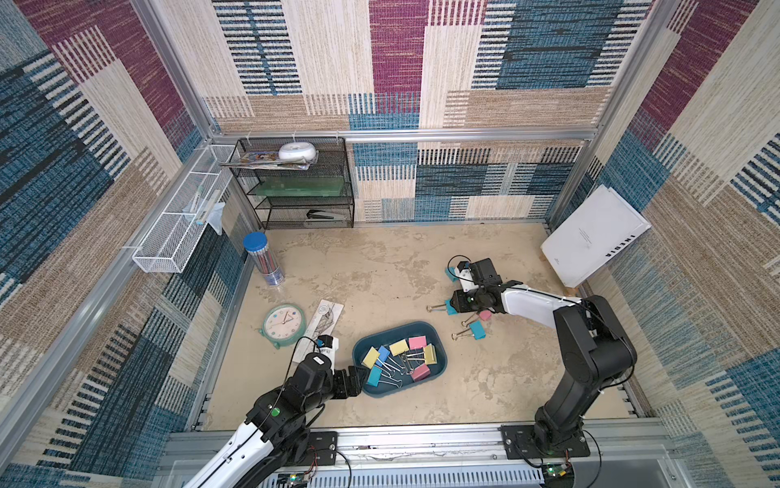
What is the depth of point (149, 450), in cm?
70.9
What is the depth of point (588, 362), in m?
0.482
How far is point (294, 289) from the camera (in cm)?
104.9
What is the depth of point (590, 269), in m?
0.904
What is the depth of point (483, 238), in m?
1.183
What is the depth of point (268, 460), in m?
0.602
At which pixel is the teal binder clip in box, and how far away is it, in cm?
(375, 373), 84.5 cm
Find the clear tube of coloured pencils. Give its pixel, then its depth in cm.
(255, 243), 92.9 cm
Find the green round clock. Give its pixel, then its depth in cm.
(284, 324), 93.6 cm
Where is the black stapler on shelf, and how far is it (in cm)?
(312, 213), 112.8 cm
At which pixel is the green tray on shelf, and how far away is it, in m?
(301, 187), 0.985 m
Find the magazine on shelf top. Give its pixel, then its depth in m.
(301, 158), 0.808 m
